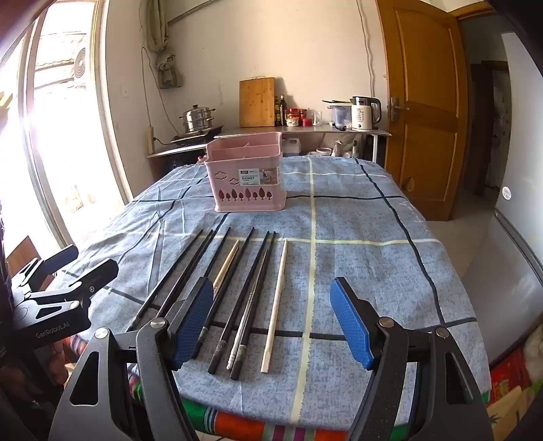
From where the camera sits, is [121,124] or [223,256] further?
[121,124]

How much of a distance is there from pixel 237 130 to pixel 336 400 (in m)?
1.663

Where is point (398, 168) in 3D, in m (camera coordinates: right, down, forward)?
(0.976, -0.454, 1.327)

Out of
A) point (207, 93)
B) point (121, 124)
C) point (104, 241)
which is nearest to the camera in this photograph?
point (104, 241)

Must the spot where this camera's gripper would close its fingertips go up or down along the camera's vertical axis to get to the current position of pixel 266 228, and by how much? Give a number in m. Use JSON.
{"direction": "up", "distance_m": 0.035}

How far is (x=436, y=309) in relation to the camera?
0.574ft

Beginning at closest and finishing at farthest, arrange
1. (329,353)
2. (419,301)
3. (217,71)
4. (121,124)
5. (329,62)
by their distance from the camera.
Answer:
(329,353) < (419,301) < (121,124) < (329,62) < (217,71)

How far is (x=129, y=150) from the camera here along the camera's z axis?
4.172 feet

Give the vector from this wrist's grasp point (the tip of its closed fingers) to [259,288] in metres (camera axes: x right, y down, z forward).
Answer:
(-0.014, 0.039, 0.121)

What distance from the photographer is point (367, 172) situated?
1.835 feet

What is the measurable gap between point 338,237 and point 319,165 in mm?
380

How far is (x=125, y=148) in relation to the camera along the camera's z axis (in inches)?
48.29

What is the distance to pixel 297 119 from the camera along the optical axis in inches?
59.18

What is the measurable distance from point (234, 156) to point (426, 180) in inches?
64.52

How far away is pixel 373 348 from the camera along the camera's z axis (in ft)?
0.203

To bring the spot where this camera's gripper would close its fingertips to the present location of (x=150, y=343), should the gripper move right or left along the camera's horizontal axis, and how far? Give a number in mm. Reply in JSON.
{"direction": "left", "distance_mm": 45}

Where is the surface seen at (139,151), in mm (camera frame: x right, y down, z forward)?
(-1056, -614, 1370)

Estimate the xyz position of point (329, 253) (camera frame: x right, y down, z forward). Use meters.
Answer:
(0.086, 0.038, 0.291)

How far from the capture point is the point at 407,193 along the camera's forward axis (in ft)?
4.647

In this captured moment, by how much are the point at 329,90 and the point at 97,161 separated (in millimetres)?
2000

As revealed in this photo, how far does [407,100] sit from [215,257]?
5.190ft

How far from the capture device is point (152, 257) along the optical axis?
318 millimetres

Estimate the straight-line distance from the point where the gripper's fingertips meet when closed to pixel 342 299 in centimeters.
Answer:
4.9

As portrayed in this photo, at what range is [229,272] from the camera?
0.914ft

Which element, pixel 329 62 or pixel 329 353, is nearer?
pixel 329 353

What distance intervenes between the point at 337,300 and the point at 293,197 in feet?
1.200

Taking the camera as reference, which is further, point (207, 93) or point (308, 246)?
point (207, 93)
